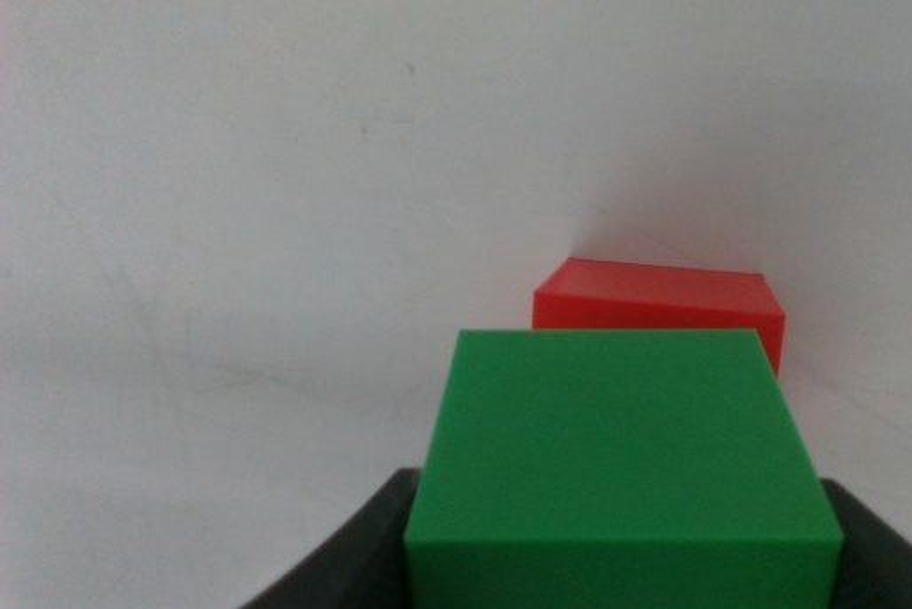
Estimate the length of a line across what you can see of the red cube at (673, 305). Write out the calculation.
Actual size: about 5.4 cm
Edges: (544, 281), (785, 327)
Size in pixels = sqrt((785 - 544)^2 + (327 - 281)^2) = 245 px
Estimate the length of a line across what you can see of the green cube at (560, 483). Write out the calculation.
Actual size: about 5.1 cm
Edges: (419, 483), (820, 483)
Size in pixels = 820 - 419 = 401 px
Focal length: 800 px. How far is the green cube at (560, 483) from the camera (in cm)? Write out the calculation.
Distance from the camera = focal length * actual size / size in pixels = 800 * 5.1 / 401 = 10.2 cm
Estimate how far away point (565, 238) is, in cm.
20.0
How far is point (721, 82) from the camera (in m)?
0.189
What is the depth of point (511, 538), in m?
0.089
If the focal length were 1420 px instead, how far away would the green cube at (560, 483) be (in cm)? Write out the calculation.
Distance from the camera = focal length * actual size / size in pixels = 1420 * 5.1 / 401 = 18.1 cm
